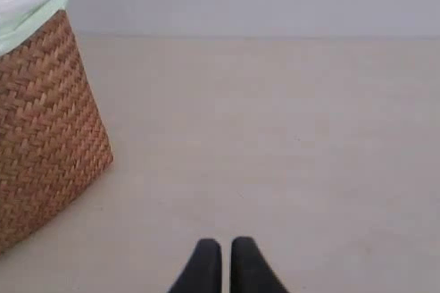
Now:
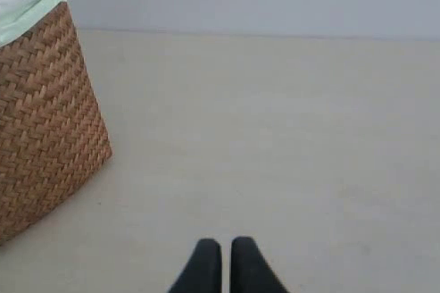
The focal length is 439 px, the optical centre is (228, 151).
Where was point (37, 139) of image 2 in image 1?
[39, 146]
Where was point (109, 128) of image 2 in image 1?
[109, 134]
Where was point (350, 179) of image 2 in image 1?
[350, 181]
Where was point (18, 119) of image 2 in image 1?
[19, 126]
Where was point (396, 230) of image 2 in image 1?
[397, 230]
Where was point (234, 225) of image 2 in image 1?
[235, 227]
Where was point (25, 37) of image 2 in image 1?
[24, 45]
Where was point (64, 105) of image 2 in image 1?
[65, 112]
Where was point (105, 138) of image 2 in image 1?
[106, 144]
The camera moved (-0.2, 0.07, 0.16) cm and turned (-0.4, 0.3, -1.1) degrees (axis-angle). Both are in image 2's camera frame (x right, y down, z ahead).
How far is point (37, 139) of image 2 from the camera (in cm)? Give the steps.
Match in image 1: (39, 146)
Lens distortion: small
Without the rotation = (39, 146) rotated by (0.4, -0.3, 1.1) degrees = (36, 139)
Disparity in x = 36 - 37 = -1 px, too small to triangulate
Estimated depth: about 34.8 cm
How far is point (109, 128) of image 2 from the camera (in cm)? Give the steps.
Match in image 1: (109, 134)
Lens distortion: small
Without the rotation = (109, 134) rotated by (0.4, -0.3, 1.1) degrees = (107, 129)
Disparity in x = 107 - 109 = -2 px, too small to triangulate
Estimated depth: about 50.2 cm
